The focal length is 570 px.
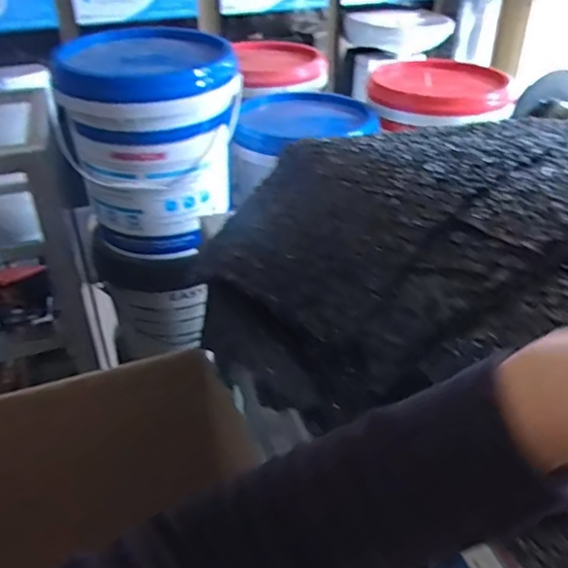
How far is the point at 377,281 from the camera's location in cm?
41.3

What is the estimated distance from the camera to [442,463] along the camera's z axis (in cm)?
24.5

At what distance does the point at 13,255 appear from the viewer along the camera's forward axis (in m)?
1.203

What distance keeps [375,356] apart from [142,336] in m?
0.917

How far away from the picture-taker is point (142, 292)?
1126mm

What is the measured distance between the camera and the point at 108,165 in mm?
1001

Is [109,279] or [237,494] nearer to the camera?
[237,494]

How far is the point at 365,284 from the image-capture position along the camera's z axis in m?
0.417

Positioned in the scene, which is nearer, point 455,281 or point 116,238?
point 455,281

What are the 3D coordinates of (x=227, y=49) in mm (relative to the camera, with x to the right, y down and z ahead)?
(-110, -454, 1114)

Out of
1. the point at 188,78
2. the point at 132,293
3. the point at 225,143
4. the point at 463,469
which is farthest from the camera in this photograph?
the point at 132,293

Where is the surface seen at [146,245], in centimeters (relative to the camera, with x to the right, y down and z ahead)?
(-25.4, -7.1, 106.5)

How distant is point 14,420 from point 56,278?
22.84 inches

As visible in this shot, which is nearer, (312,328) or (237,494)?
(237,494)

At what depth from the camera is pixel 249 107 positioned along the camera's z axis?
4.103ft

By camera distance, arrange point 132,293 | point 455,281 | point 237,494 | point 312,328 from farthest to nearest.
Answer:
point 132,293 → point 312,328 → point 455,281 → point 237,494

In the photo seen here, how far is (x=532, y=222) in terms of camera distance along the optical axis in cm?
39.7

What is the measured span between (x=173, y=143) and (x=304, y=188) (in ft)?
1.441

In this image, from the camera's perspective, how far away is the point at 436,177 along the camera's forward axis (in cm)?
46.9

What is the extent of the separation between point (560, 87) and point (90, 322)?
1533mm

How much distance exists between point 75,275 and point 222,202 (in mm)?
377

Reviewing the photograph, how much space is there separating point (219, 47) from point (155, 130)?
0.294m

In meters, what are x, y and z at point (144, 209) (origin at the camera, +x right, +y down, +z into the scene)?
(-0.245, -0.131, 1.014)
